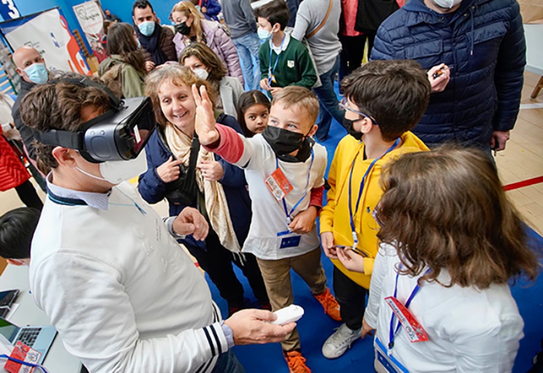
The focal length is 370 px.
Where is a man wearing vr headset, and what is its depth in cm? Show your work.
Pixel: (120, 246)
Edge pixels: (45, 86), (180, 369)
Apparent size = sqrt((180 - 45)^2 + (369 - 86)^2) = 314 px
True size: about 81.8 cm
Distance = focal length * true size / apparent size = 370 * 81.8 / 314 = 96.4 cm
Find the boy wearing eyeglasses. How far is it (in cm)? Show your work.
Pixel: (359, 178)
Edge pixels: (327, 357), (390, 62)
Apparent size = sqrt((390 - 327)^2 + (357 - 62)^2) = 302 px
True size: about 110.5 cm
Distance = focal length * true size / apparent size = 370 * 110.5 / 302 = 135.4 cm
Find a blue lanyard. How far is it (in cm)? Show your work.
Pixel: (362, 188)
Edge pixels: (352, 245), (398, 138)
Apparent size = sqrt((398 - 352)^2 + (245 - 138)^2) = 116 px
True size: about 45.1 cm
Distance = focal length * true size / apparent size = 370 * 45.1 / 116 = 143.9 cm
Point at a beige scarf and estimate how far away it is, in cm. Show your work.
Pixel: (206, 188)
Edge pixels: (169, 123), (239, 251)
Apparent size = sqrt((239 - 169)^2 + (251 - 123)^2) = 146 px
True size: about 68.0 cm
Distance = focal length * true size / apparent size = 370 * 68.0 / 146 = 172.3 cm
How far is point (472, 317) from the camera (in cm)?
95.2
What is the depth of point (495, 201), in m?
0.942
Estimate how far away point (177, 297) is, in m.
1.126
